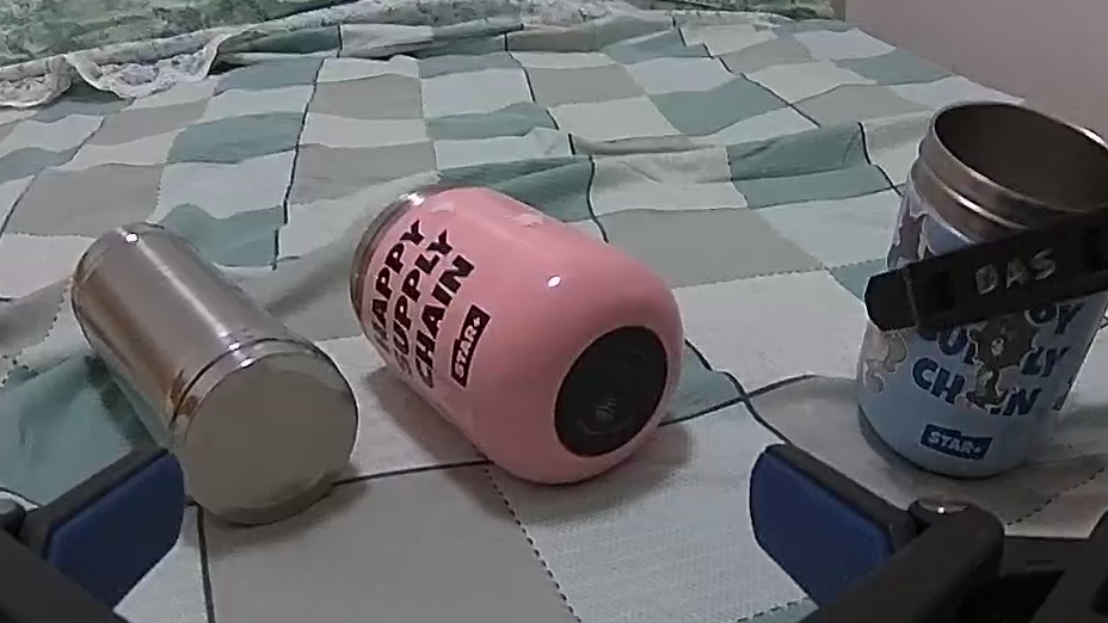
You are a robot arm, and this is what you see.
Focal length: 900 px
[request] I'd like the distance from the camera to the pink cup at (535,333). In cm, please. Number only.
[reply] 26.6
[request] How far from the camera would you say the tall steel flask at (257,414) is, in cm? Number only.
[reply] 27.0
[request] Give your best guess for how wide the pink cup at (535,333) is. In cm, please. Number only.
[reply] 7.6
